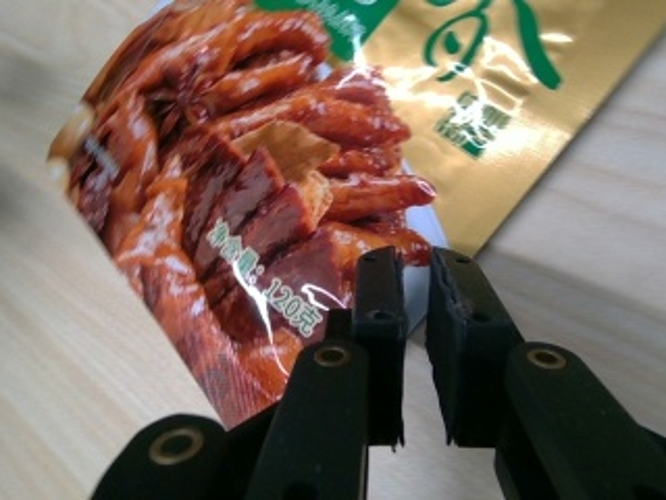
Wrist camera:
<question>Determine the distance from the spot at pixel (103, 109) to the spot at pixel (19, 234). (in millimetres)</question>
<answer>My estimate is 68 mm.</answer>
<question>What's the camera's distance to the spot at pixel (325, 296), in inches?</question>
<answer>4 in or so.</answer>
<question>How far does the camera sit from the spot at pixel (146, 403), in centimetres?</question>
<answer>I'd estimate 15 cm.</answer>
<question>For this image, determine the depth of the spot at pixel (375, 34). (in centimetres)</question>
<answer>Estimated at 13 cm.</answer>
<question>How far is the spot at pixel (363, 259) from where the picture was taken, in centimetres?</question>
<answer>It's 9 cm away.</answer>
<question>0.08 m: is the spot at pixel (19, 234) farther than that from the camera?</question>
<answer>Yes</answer>
